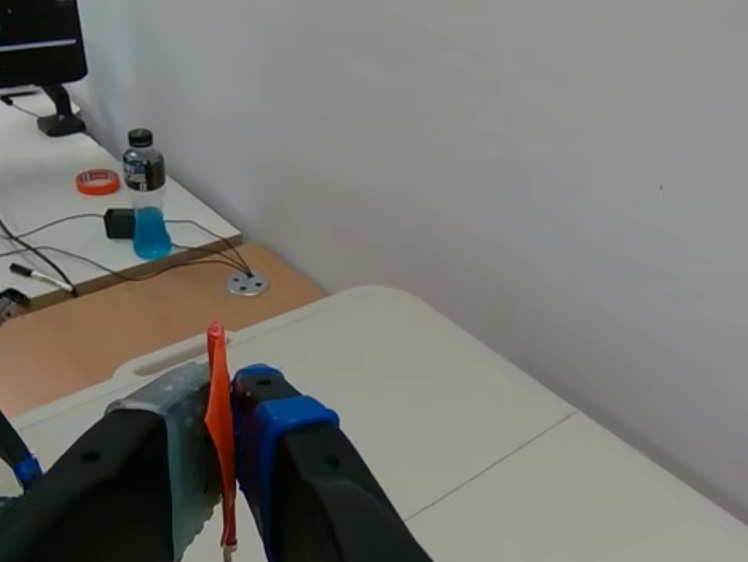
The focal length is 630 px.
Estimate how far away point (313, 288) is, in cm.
109.1
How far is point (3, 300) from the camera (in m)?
0.321
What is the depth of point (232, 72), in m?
1.054
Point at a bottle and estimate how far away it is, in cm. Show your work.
Location: (144, 162)
Endpoints: (141, 129), (151, 259)
Size in pixels = sqrt((151 - 141)**2 + (259 - 129)**2) = 130 px
Physical size ~ 22.4 cm
Distance = focal length * physical size / size in pixels = 630 * 22.4 / 130 = 108.6 cm
